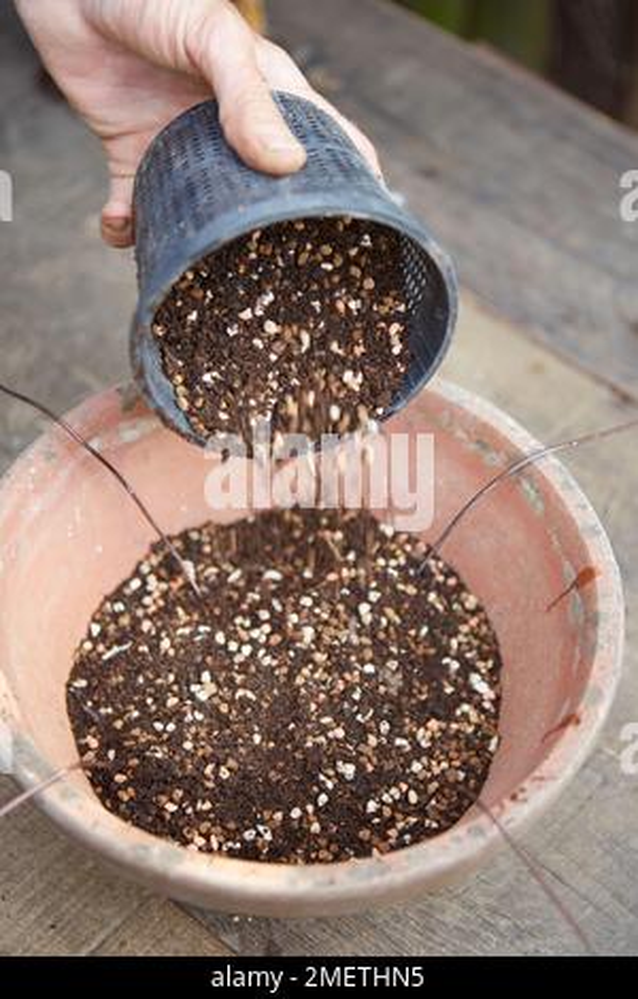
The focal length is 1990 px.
the mesh-sided plastic pot at [252, 200]_width:
0.110 metres
